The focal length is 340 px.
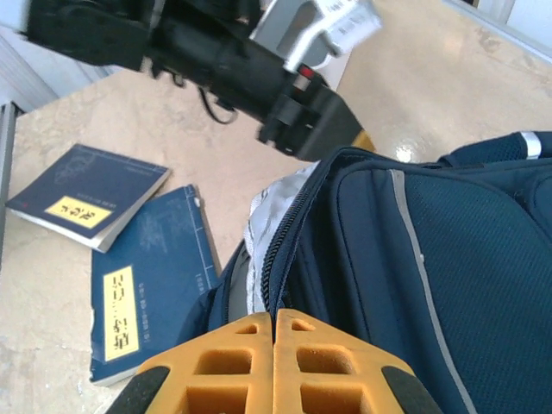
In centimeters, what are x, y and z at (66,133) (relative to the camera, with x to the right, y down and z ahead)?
(-34.3, -11.9, 54.3)

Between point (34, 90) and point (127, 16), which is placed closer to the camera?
point (127, 16)

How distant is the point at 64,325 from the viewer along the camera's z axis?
0.350 m

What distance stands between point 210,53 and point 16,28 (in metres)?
0.112

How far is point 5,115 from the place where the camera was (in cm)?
59.8

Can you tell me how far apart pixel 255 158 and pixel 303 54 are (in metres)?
0.187

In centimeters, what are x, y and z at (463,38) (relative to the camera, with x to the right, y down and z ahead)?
(25.5, -23.0, 45.6)

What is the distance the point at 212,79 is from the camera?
245 millimetres

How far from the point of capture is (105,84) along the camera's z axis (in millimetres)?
599

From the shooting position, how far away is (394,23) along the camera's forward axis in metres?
0.506

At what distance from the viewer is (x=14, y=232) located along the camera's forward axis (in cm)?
44.3

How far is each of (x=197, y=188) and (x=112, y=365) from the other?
20.8 centimetres

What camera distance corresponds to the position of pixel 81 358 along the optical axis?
0.326m

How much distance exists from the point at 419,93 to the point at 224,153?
0.850 ft

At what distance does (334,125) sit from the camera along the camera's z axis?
0.821ft

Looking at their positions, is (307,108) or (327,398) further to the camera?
(307,108)

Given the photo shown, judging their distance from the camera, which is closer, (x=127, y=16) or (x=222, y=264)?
(x=127, y=16)
